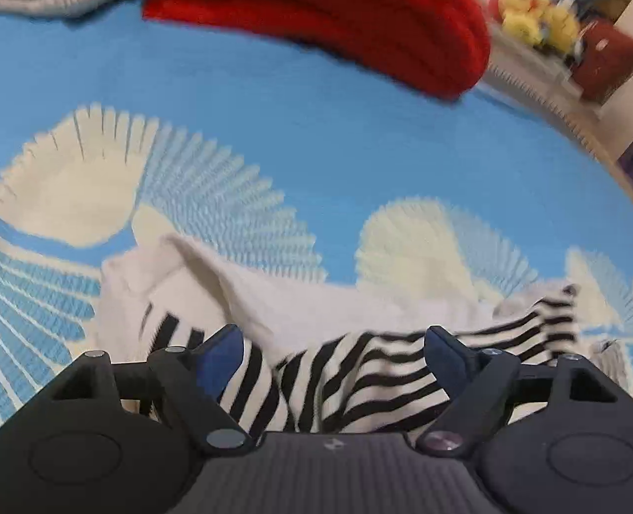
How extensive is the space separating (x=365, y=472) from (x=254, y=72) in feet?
1.408

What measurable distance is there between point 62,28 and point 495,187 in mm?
618

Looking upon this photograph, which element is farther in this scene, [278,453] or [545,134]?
[545,134]

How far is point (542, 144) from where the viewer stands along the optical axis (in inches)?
28.04

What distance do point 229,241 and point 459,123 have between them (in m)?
0.470

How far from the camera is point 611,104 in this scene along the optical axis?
3.589ft

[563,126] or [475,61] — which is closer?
[475,61]

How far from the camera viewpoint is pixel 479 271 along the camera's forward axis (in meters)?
0.328

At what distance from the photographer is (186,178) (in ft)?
0.850

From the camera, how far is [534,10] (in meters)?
0.959

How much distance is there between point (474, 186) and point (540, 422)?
0.420m

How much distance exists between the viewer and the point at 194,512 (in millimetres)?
43

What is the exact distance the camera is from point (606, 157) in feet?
3.351

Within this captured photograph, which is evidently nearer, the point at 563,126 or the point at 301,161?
the point at 301,161

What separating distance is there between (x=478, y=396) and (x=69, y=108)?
0.347m

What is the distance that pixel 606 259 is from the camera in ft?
1.616

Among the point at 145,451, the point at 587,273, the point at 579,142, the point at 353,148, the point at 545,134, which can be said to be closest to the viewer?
the point at 145,451

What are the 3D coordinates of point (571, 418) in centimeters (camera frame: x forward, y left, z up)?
(5.6, -5.0, -3.3)

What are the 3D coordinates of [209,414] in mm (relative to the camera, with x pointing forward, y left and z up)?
(69, 22, -32)

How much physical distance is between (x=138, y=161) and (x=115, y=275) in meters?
0.104

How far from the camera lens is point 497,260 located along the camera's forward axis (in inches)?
13.80

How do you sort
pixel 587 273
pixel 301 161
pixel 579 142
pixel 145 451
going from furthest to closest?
1. pixel 579 142
2. pixel 587 273
3. pixel 301 161
4. pixel 145 451

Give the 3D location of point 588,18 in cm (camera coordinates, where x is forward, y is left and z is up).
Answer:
(112.8, -128.2, 113.2)
